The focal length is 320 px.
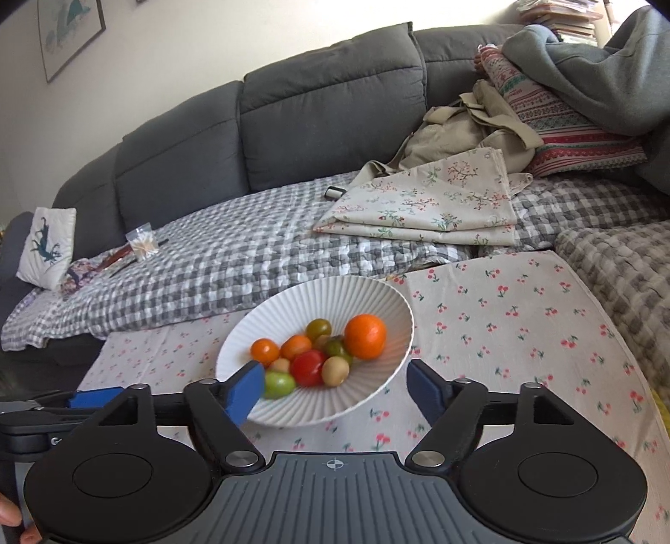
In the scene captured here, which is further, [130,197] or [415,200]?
[130,197]

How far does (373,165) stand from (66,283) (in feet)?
3.39

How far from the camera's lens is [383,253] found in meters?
0.44

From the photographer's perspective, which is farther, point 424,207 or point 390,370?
point 424,207

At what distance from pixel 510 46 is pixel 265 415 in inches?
31.23

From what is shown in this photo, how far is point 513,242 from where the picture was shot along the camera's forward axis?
0.37m

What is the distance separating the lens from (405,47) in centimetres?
75.1

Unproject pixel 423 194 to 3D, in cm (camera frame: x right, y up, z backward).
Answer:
(15.4, 13.7, -53.3)

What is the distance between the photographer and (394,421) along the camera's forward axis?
254 millimetres

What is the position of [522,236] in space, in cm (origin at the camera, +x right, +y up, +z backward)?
(25.7, 5.2, -38.4)

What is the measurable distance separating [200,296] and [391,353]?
347mm

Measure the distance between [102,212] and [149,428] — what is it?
1.36 metres

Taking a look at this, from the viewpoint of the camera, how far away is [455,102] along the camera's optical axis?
685 mm

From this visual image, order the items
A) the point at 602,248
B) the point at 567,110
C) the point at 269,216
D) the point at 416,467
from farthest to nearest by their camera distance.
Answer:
the point at 269,216, the point at 567,110, the point at 602,248, the point at 416,467

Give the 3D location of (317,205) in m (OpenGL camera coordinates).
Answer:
(-0.037, 0.138, -0.657)

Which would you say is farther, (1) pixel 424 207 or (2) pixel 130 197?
(2) pixel 130 197

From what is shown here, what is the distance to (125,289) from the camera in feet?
1.82

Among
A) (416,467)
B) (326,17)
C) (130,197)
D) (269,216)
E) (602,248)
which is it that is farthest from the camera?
(130,197)

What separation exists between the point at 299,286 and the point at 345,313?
0.08 metres

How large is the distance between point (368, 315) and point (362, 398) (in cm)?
8.1

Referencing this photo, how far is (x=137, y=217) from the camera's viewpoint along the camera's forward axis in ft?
3.36

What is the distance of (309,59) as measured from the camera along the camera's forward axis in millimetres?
832

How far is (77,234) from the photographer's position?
1037 mm
